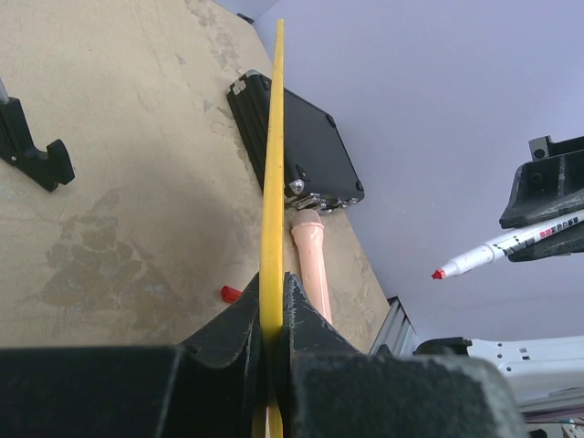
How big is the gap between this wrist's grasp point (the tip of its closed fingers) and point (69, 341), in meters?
0.179

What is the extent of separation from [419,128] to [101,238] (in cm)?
63.2

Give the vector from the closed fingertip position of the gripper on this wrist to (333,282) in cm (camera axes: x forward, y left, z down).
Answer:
(45.0, -6.8, 7.7)

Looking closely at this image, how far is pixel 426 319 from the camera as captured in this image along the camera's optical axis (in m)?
0.783

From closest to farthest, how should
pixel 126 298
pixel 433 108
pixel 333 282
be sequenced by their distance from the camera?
pixel 126 298, pixel 333 282, pixel 433 108

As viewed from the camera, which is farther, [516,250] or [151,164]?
[151,164]

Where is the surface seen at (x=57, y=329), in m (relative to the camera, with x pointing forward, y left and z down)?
(0.233, 0.160, 0.072)

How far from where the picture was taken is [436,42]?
0.688 meters

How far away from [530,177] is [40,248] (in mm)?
331

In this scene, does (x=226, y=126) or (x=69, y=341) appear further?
(x=226, y=126)

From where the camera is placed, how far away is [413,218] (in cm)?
75.7

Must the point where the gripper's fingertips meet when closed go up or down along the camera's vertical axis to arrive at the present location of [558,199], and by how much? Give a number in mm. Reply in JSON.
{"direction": "up", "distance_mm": 36}

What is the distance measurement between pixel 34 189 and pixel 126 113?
0.461 feet

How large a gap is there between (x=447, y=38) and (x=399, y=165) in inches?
10.09

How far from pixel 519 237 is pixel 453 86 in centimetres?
61.9

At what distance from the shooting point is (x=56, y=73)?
31.5cm

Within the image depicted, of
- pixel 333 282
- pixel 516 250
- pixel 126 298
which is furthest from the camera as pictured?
pixel 333 282

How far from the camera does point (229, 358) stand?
0.064m

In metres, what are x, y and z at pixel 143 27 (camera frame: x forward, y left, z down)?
(0.454, 0.199, -0.250)

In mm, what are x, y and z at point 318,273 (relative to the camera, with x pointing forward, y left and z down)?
(498, -28, 72)

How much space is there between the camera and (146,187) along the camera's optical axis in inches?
13.68

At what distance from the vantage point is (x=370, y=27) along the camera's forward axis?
0.738 meters

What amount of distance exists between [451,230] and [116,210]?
634mm

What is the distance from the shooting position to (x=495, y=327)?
2.381 feet

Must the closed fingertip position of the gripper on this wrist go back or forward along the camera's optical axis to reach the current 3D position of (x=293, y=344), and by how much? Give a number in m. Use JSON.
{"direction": "back", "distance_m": 0.072}

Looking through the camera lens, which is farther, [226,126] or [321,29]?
[321,29]

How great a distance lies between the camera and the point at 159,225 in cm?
34.1
